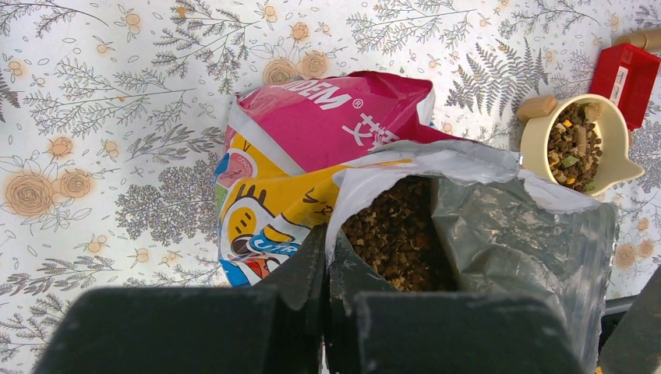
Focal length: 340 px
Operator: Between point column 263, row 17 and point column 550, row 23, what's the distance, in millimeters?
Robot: 375
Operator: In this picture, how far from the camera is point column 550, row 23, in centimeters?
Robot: 44.1
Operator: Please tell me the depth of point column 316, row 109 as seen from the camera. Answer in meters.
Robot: 0.192
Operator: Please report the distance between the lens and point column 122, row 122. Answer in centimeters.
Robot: 34.4
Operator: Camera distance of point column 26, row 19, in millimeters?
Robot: 320
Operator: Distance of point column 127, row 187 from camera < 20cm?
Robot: no
